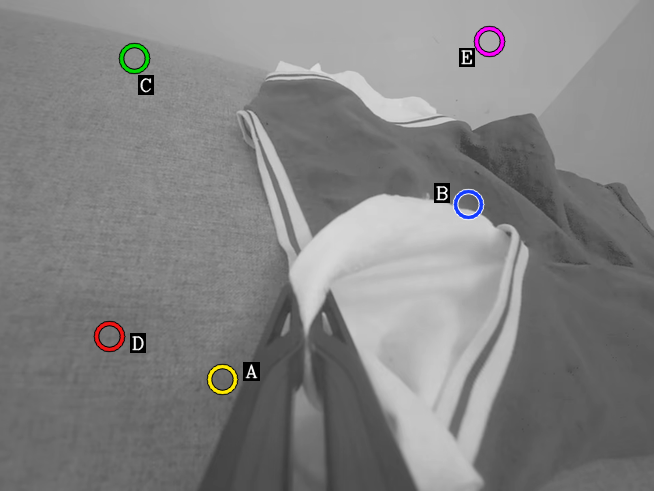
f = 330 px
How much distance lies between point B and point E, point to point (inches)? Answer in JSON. {"answer_in": 16.8}
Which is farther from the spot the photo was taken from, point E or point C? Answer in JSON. {"answer": "point E"}
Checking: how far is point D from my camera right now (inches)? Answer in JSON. {"answer_in": 3.8}
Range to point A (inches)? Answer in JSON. {"answer_in": 4.0}
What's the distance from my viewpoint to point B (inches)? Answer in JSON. {"answer_in": 7.9}
